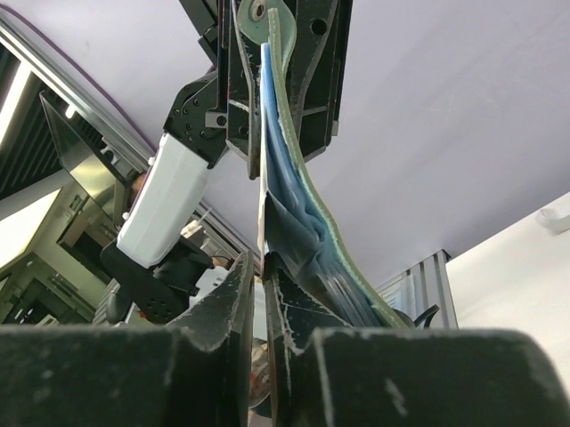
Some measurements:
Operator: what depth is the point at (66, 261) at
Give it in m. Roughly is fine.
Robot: 4.77 m
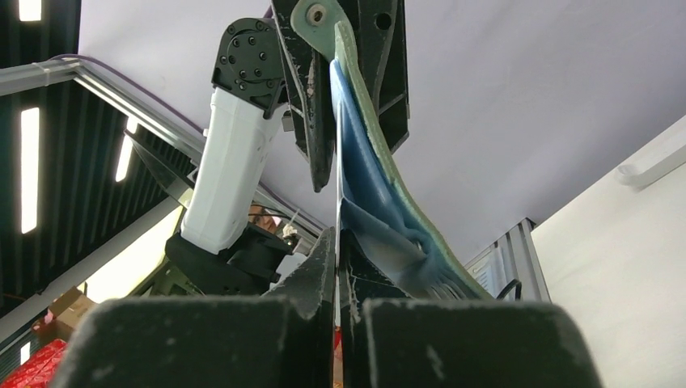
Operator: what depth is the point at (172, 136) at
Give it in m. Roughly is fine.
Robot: 0.73 m
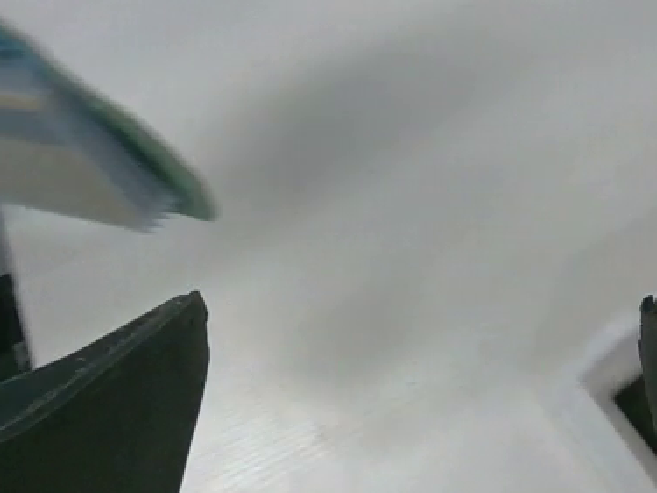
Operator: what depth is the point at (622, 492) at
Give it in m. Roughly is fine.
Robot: 0.33 m
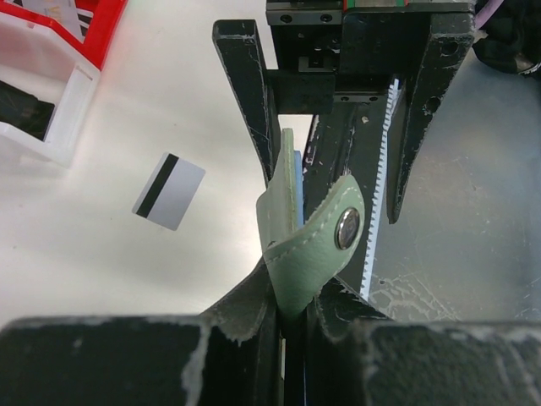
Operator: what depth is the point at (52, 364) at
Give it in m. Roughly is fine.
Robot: 0.03 m
